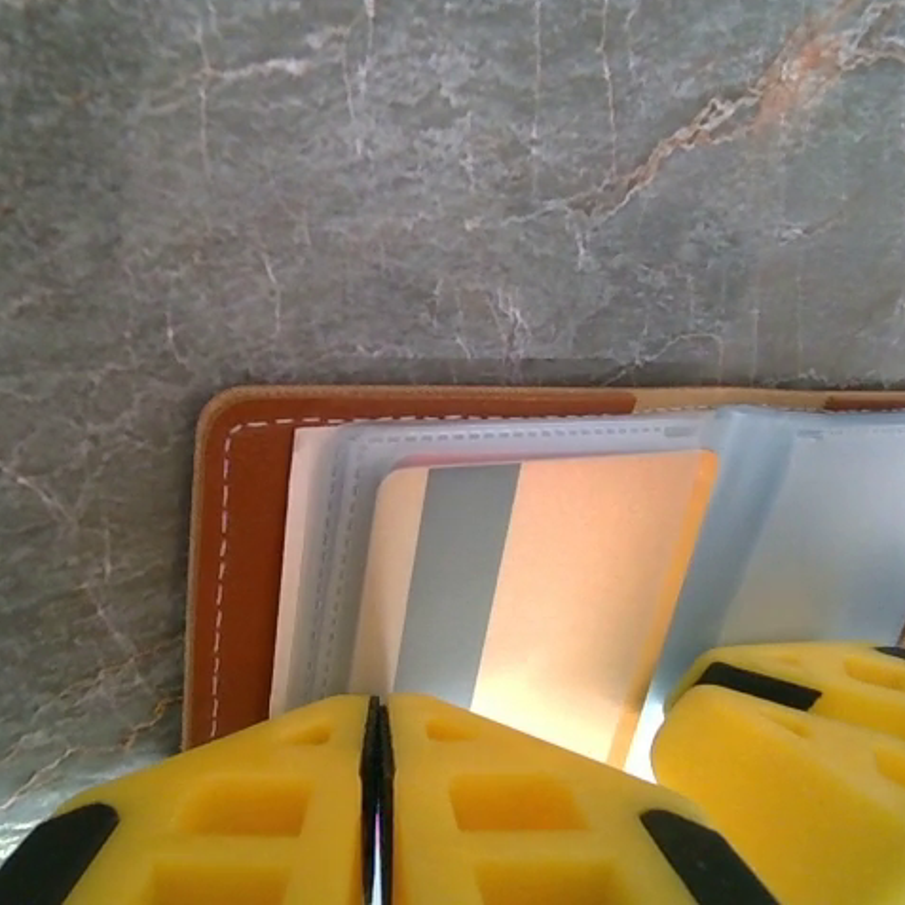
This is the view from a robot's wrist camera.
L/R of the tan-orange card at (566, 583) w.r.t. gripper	Right.
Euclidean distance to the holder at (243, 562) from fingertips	30 millimetres.
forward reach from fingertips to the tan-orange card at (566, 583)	13 millimetres.
